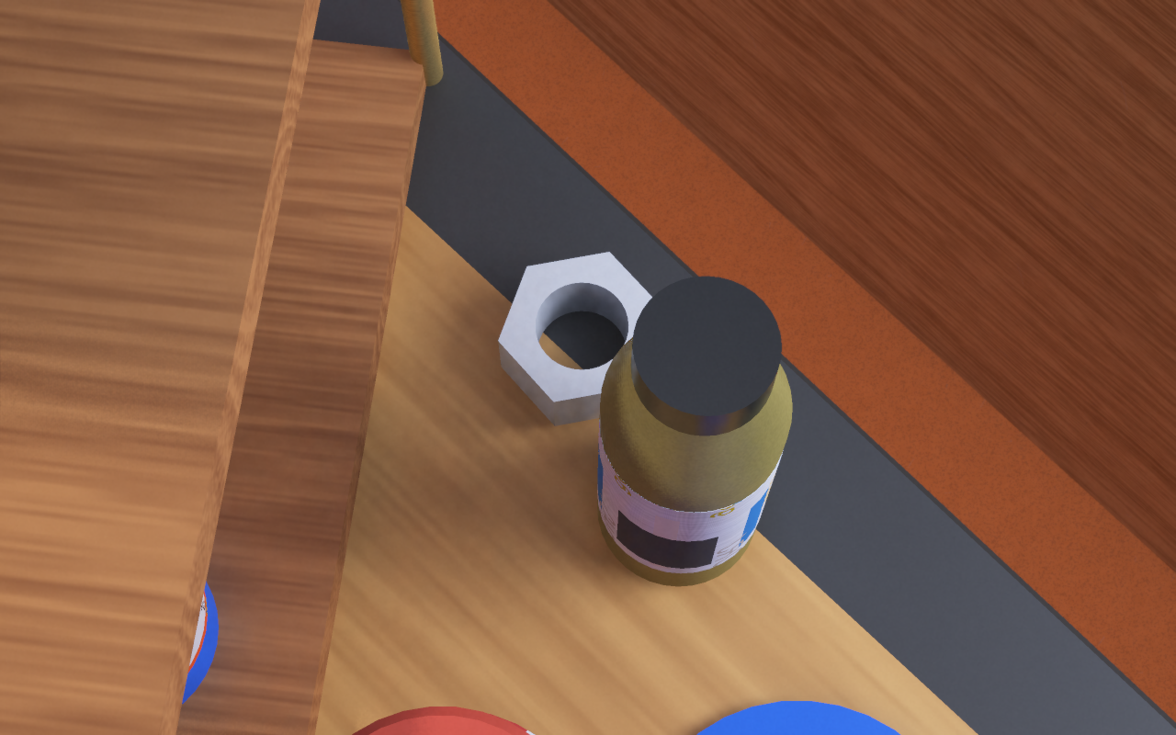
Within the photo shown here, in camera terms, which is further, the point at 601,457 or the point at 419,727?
the point at 601,457

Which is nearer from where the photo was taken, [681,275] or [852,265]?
[681,275]

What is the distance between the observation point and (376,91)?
51.1 cm

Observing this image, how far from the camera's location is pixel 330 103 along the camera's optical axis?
50.9 cm

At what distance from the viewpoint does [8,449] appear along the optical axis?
12.65 inches

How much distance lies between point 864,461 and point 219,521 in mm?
169

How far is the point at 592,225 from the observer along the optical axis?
51.1cm

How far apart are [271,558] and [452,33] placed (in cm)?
102.8

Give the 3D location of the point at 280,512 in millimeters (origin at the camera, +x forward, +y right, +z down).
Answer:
(470, -79, 37)

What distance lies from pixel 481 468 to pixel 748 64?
81.5 cm

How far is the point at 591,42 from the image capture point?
4.732ft

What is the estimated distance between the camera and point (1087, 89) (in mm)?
963

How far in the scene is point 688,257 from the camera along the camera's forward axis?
138.0 cm

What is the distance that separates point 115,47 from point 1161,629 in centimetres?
108.6

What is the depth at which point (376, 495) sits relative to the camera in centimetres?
48.4

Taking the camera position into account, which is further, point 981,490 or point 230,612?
point 981,490

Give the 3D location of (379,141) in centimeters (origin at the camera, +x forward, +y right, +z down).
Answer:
(50.5, -5.7, -6.2)
